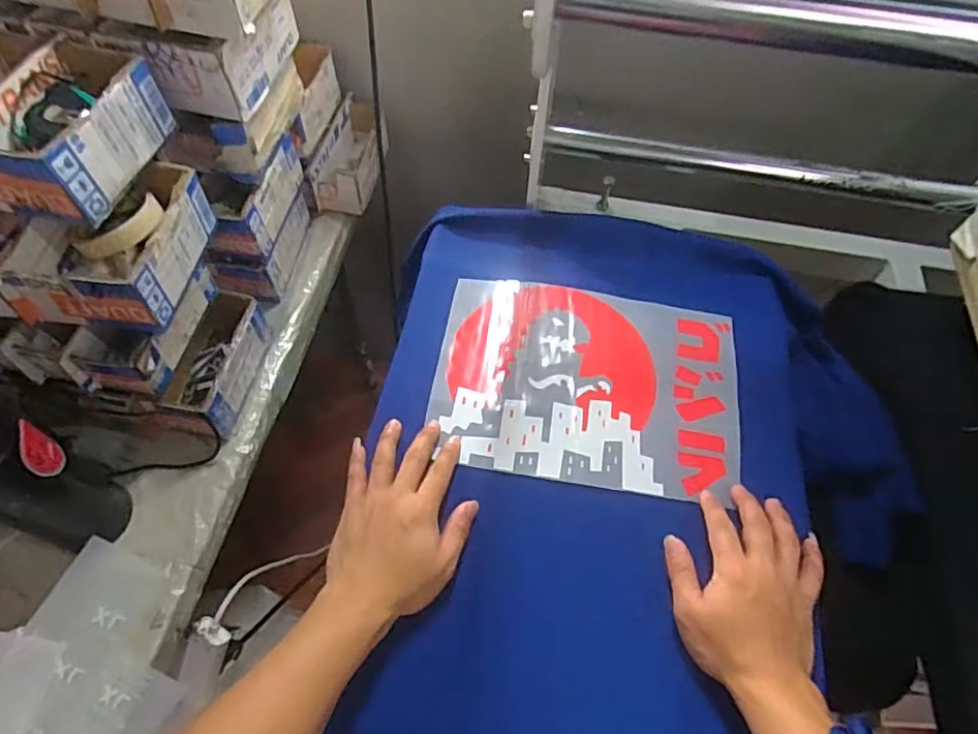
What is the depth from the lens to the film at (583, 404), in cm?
57.9
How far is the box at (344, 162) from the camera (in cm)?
85.3
